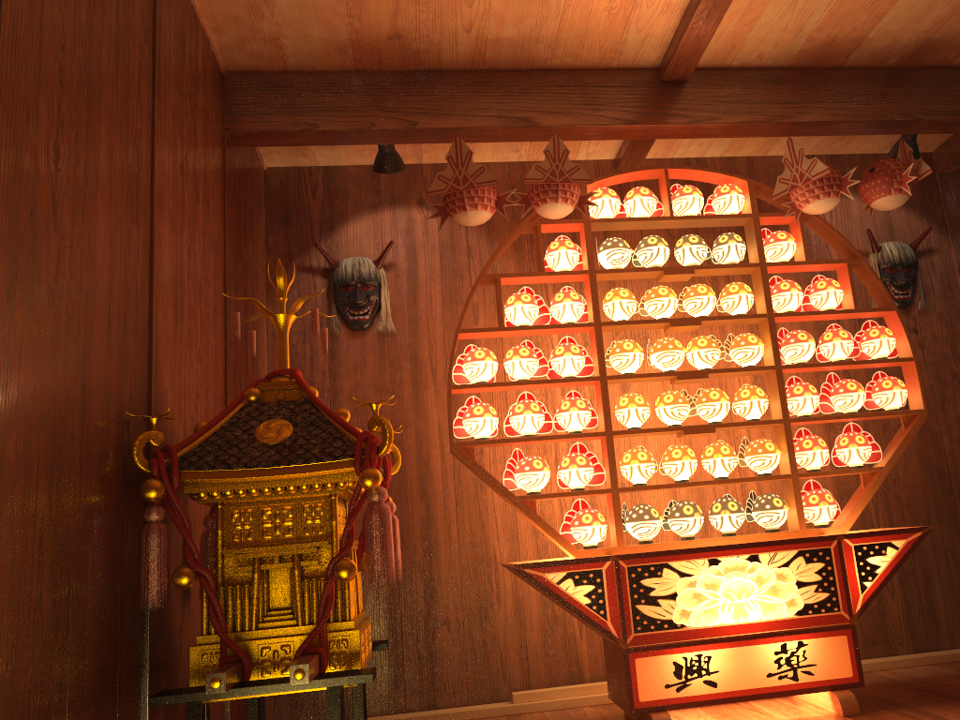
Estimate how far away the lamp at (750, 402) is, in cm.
337.5
